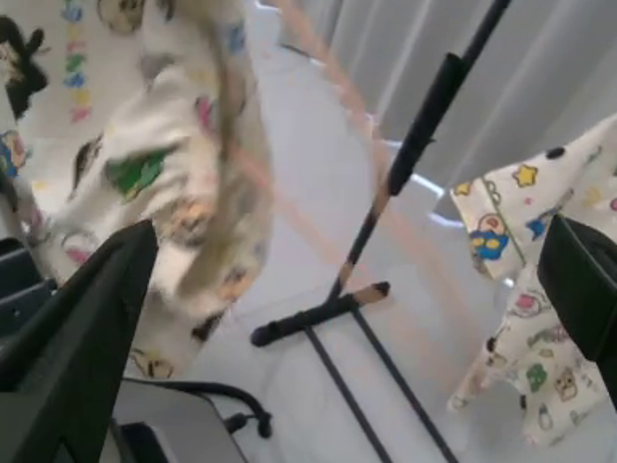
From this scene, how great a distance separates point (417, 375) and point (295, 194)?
2.027 ft

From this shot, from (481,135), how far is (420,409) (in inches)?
30.74

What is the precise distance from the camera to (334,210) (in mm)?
1526

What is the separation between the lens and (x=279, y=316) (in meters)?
1.270

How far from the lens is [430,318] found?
136.7 cm

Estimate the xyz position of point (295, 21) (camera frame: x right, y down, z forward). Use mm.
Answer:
(-47, -775, 1924)

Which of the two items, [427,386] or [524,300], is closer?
[524,300]

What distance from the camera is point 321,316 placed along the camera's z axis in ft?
4.164

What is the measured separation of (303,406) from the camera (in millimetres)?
1142

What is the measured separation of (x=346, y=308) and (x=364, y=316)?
0.055 metres

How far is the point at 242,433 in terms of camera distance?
3.519 ft

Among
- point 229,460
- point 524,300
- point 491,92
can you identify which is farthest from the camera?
point 491,92

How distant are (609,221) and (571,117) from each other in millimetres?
851

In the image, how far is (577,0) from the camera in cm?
115.1

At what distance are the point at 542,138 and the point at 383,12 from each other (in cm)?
62.0

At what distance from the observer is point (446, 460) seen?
3.726 feet

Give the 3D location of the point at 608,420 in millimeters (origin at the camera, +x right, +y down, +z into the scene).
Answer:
(769, 485, 1294)

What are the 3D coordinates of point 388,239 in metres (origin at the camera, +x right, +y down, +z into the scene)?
(0.234, 0.023, 1.507)

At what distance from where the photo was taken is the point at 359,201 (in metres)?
1.571

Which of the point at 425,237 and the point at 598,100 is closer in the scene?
the point at 598,100

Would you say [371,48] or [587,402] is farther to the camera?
[371,48]

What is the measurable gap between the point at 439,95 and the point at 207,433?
25.55 inches

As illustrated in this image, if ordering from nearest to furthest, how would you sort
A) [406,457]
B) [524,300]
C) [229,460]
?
[524,300]
[229,460]
[406,457]
